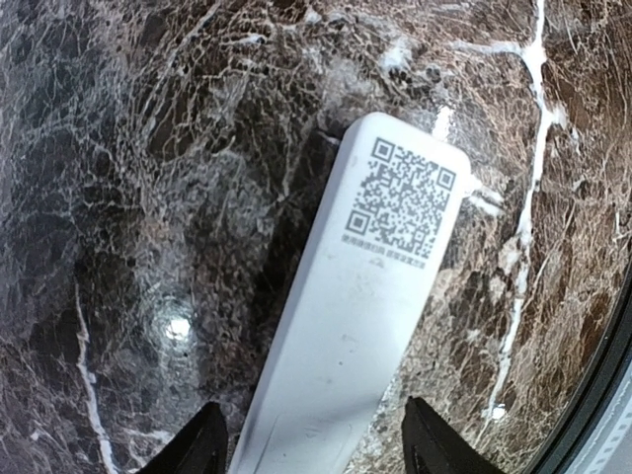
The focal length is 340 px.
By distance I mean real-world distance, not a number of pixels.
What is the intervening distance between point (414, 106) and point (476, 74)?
3.1 centimetres

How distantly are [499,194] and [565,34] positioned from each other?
94mm

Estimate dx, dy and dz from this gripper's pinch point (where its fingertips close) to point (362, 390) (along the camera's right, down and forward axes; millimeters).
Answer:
(14, -10, -1)

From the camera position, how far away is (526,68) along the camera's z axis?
0.106m

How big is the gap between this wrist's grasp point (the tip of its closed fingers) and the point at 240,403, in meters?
0.032

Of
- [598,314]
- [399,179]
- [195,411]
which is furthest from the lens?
[598,314]

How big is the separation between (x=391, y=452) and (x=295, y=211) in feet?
0.358

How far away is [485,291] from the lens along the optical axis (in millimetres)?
116

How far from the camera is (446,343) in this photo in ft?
0.384

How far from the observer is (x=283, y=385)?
0.088 meters

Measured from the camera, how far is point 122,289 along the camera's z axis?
0.100 metres

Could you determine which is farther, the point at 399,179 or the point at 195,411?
the point at 195,411

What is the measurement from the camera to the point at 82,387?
0.102 metres

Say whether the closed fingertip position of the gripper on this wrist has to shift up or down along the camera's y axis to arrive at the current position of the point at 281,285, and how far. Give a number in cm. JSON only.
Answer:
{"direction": "up", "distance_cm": 3.9}

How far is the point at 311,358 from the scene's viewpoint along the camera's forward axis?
88mm

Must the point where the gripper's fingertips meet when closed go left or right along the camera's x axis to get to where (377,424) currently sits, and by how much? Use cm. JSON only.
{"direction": "right", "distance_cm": 2.5}

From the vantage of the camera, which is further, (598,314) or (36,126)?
(598,314)

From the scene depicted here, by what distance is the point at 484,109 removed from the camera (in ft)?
0.349

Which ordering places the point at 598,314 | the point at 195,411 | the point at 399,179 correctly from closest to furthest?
the point at 399,179 → the point at 195,411 → the point at 598,314

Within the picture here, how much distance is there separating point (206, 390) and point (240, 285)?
0.136ft

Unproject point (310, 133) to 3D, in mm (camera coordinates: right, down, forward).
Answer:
(1, -32, 101)

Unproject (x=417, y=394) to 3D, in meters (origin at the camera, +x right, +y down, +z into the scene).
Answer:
(0.043, 0.061, 0.119)

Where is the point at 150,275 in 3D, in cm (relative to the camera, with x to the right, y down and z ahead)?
(-5.0, 1.2, 10.0)

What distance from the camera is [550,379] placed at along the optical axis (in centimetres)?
13.0

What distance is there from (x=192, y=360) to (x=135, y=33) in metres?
0.113
